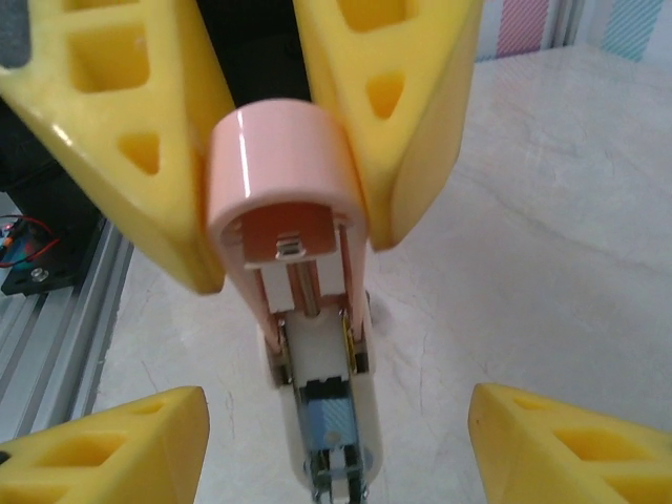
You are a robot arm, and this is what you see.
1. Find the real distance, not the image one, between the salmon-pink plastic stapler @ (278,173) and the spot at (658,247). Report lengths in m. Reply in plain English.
The salmon-pink plastic stapler @ (278,173) and the spot at (658,247) sit about 0.378 m from each other.
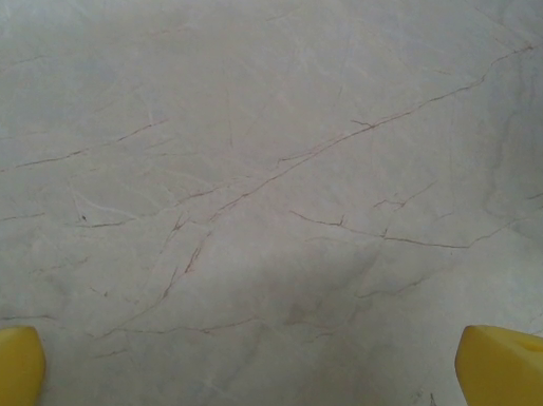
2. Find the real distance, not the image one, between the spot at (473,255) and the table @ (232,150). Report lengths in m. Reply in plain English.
The spot at (473,255) and the table @ (232,150) sit about 0.086 m from each other.
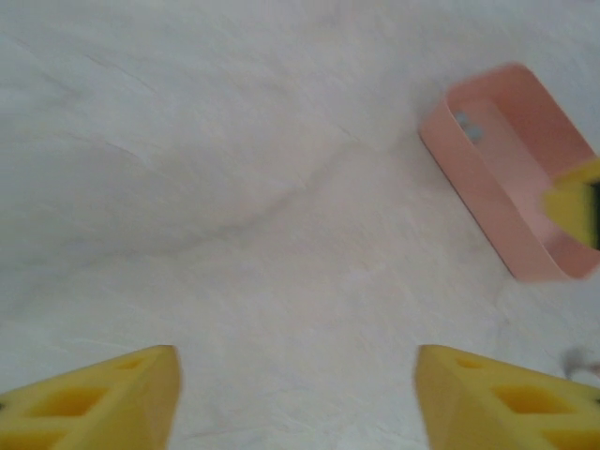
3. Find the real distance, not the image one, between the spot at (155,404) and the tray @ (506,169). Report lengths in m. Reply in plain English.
The spot at (155,404) and the tray @ (506,169) sit about 0.370 m from each other.
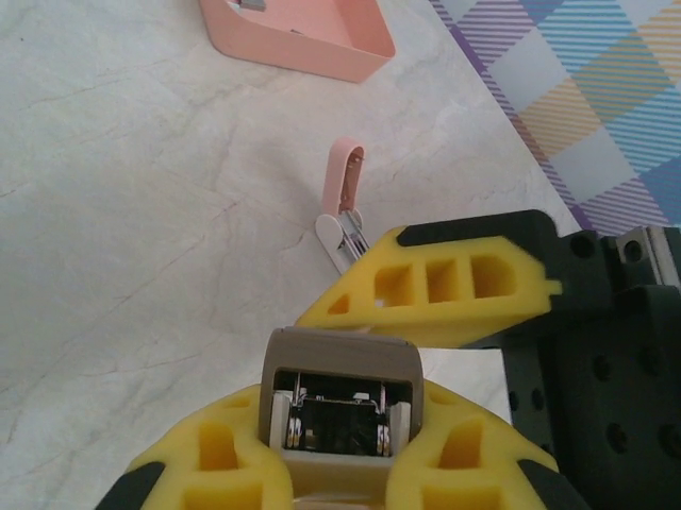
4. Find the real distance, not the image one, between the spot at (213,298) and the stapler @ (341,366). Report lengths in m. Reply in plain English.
The spot at (213,298) and the stapler @ (341,366) sit about 0.198 m from each other.
